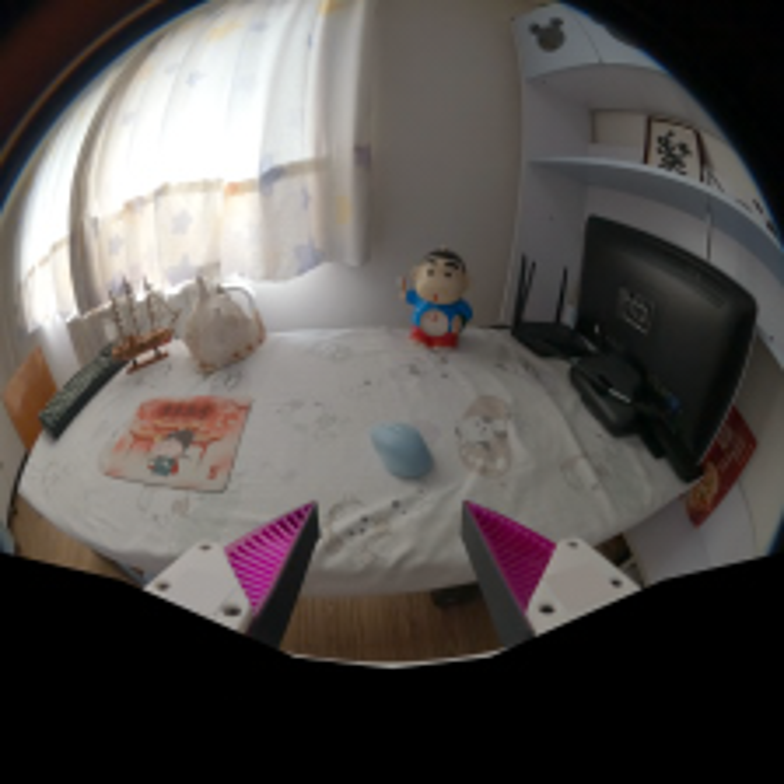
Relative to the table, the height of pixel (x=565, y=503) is 0 cm.
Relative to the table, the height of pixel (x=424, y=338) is 2 cm.
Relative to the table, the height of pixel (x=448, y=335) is 4 cm.
